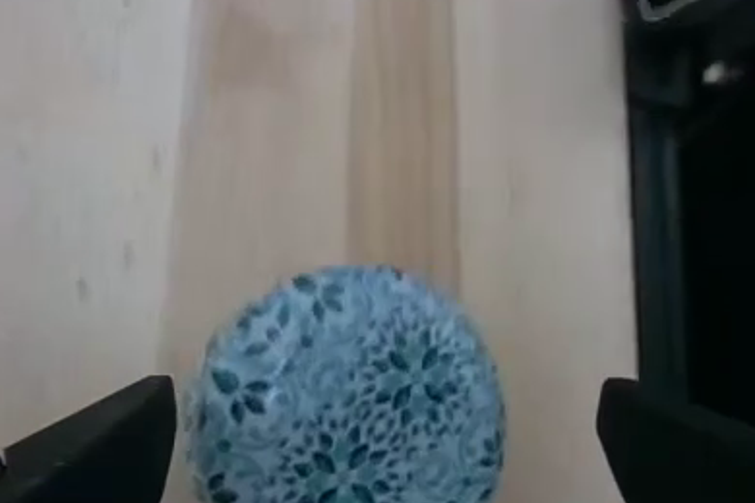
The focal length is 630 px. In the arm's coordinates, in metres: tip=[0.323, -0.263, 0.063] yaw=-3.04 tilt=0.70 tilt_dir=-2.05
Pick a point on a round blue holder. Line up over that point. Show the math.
Round blue holder: at (349, 422)
Spot straight below the gripper: (386, 404)
Offset right in the picture ≈ -0.007 m
Offset up in the picture ≈ -0.003 m
Picture right, in the arm's axes = (cos(yaw), sin(yaw)) = (cos(-3.04), sin(-3.04)) = (-0.995, -0.101)
Picture up, in the arm's axes = (-sin(yaw), cos(yaw)) = (0.101, -0.995)
Move = offset right × picture right + offset up × picture up = -0.007 × (-0.995, -0.101) + (-0.003) × (0.101, -0.995) = (0.007, 0.004) m
New position = tip + move = (0.323, -0.263) + (0.007, 0.004) = (0.330, -0.259) m
Length of the move = √(0.007² + 0.004²) = 0.008 m
Lined up already (within 0.02 m)? 0.008 < 0.02, so yes
